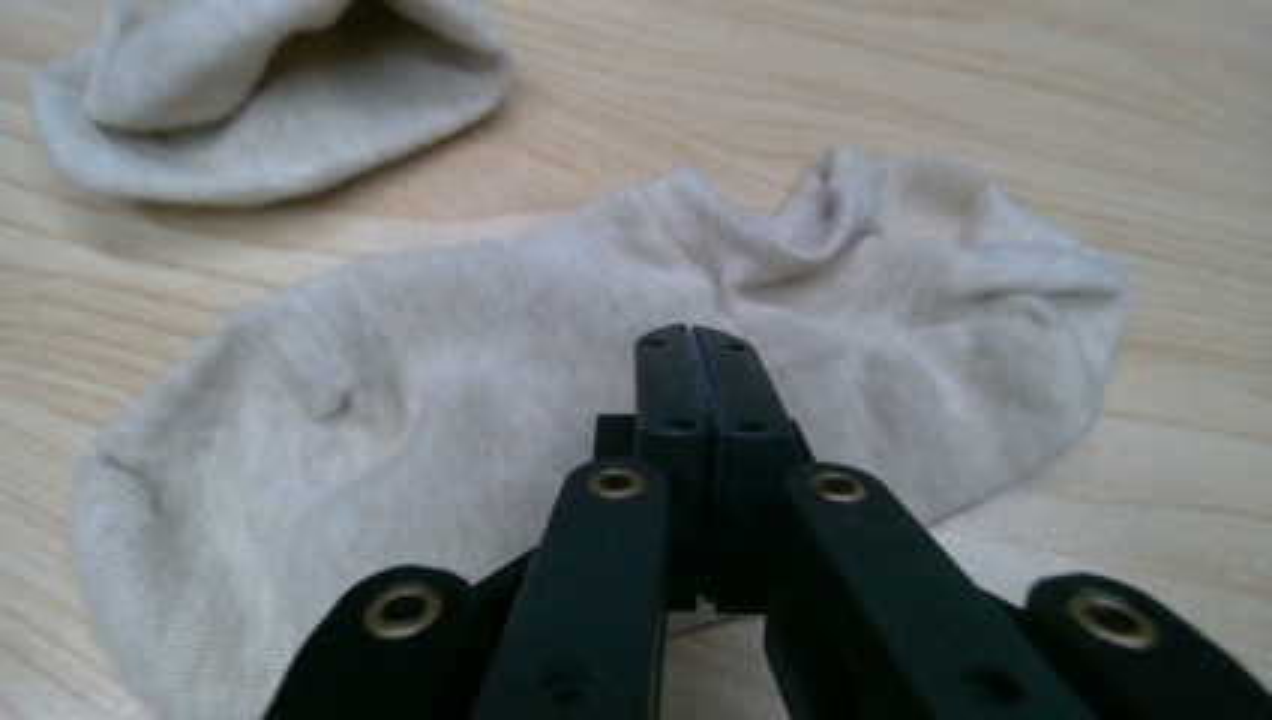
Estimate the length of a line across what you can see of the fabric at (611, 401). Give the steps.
Physical size ≈ 17.9 cm
Opposite edges: (78, 554), (1104, 260)
Size in pixels = √((1104 − 78)² + (554 − 260)²) = 1067 px
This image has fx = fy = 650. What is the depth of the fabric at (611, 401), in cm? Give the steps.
Distance from the camera = focal length × physical size ÷ size in pixels = 650 × 17.9 ÷ 1067 = 10.9 cm
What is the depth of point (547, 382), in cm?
12.0
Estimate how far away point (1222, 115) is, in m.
0.162
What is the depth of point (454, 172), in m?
0.142
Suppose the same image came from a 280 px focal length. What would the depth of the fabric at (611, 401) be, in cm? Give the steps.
Distance from the camera = focal length × physical size ÷ size in pixels = 280 × 17.9 ÷ 1067 = 4.7 cm
